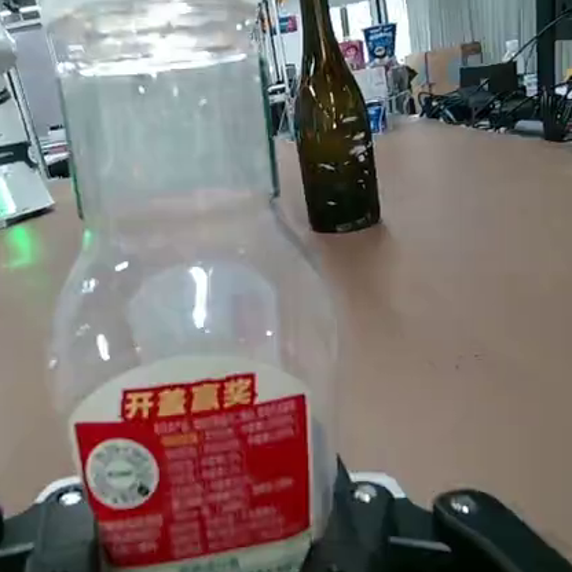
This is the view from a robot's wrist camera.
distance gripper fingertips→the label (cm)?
It measures 6.9 centimetres.
